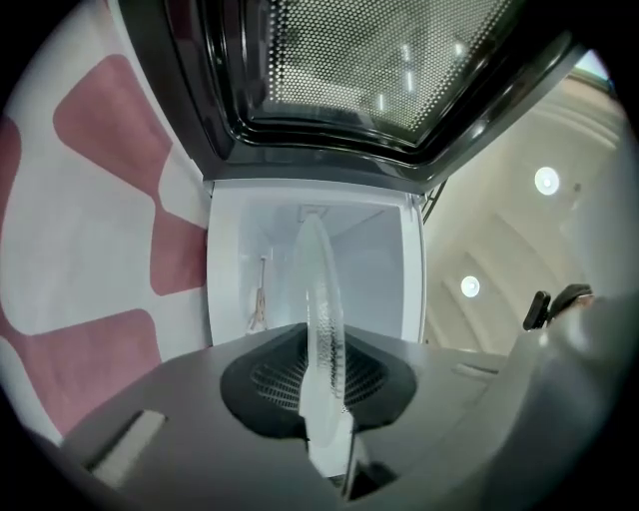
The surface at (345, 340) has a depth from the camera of 8.8 centimetres.
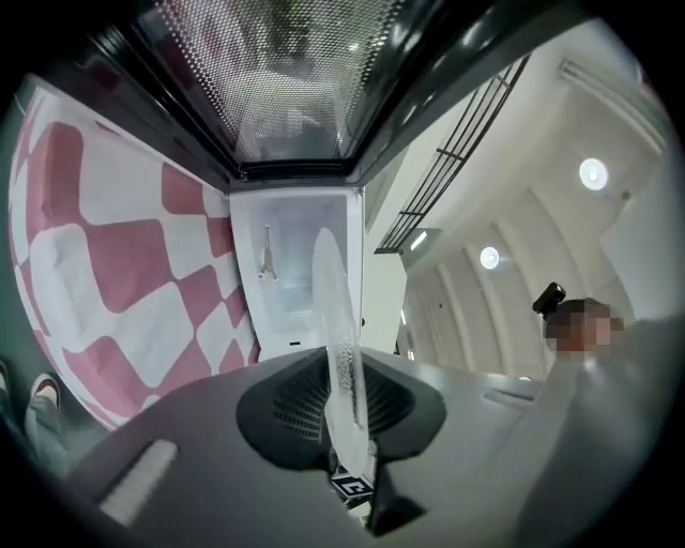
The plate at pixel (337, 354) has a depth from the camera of 10.2 centimetres.
